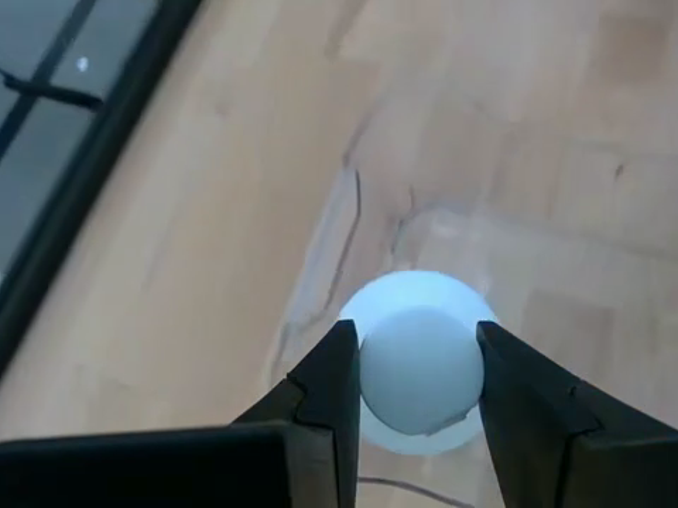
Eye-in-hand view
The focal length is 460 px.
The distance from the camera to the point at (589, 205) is twenty-seven centimetres.
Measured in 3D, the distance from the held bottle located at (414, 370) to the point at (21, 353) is thirty-one centimetres.
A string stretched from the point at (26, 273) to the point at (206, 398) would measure fourteen centimetres.
